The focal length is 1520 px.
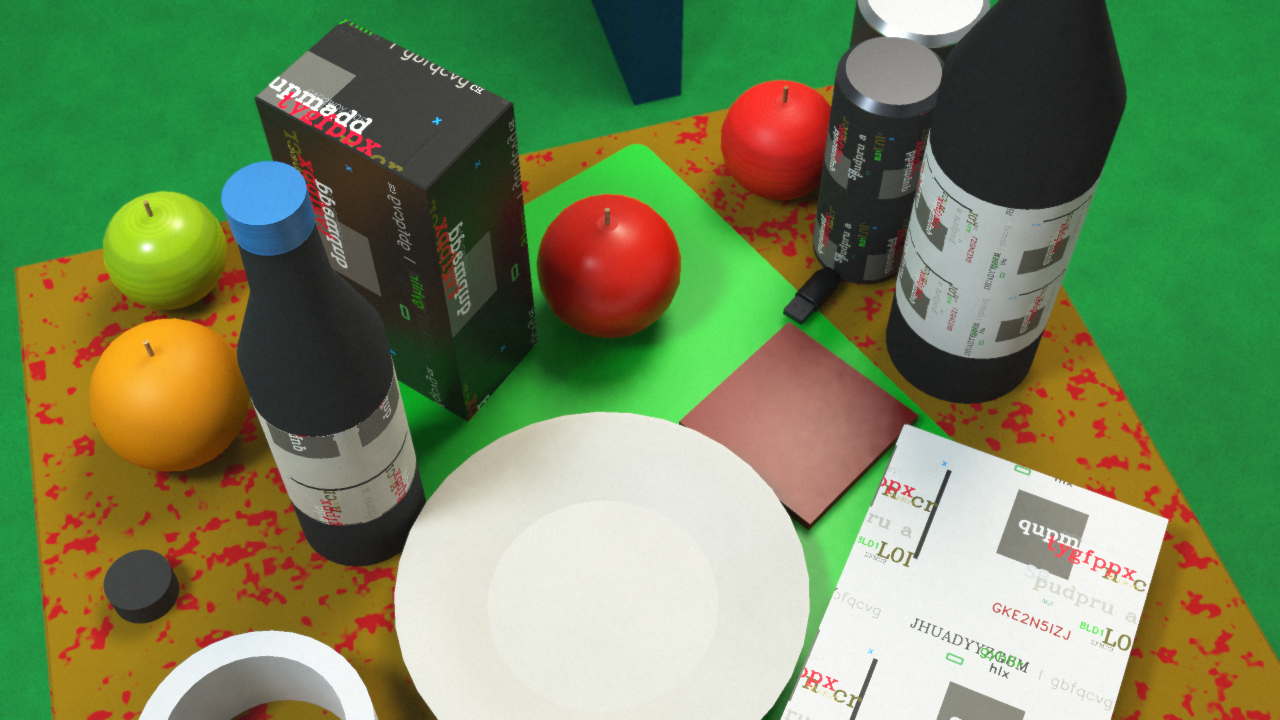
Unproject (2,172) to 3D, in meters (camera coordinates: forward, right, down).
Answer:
(2.094, -0.875, -0.257)

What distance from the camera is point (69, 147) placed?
6.954ft

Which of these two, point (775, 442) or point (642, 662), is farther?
point (775, 442)

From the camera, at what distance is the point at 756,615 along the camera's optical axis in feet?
2.25

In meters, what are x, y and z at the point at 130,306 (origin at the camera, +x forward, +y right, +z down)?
(0.804, -0.269, -0.028)

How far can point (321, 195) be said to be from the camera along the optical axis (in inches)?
26.56

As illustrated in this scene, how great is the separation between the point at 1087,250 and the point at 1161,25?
0.46 meters

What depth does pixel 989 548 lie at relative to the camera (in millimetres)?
694

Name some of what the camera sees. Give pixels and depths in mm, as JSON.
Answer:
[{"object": "cap", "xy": [141, 586], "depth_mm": 695}, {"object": "tile", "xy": [802, 422], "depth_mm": 751}]

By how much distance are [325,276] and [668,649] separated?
0.24 m

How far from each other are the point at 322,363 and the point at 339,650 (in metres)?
0.17

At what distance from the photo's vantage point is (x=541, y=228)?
831 millimetres

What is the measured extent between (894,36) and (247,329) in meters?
0.35

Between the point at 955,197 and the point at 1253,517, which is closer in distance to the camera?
the point at 955,197

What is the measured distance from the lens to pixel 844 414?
754 millimetres

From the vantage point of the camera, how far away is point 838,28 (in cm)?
224.8

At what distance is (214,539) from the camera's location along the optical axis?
2.379 ft

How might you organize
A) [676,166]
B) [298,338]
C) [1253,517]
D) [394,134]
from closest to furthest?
[298,338] < [394,134] < [676,166] < [1253,517]
